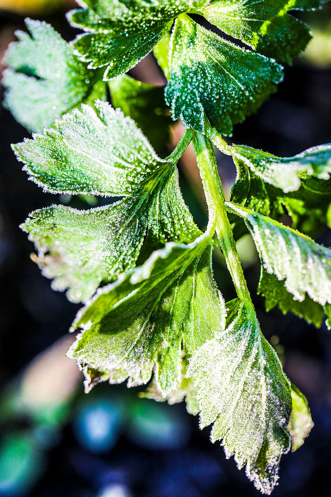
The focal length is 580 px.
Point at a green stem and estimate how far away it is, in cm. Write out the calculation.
Location: (220, 213)
Opposite edges: (198, 135), (247, 302)
Span in pixels = √((247 - 198)² + (302 - 135)²) = 174 px
Real span ≈ 4.6 cm
Depth = focal length × real span / span in pixels = 580 × 4.6 / 174 = 15.3 cm
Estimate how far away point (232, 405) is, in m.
0.151
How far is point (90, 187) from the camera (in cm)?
15.6
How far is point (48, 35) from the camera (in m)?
0.194
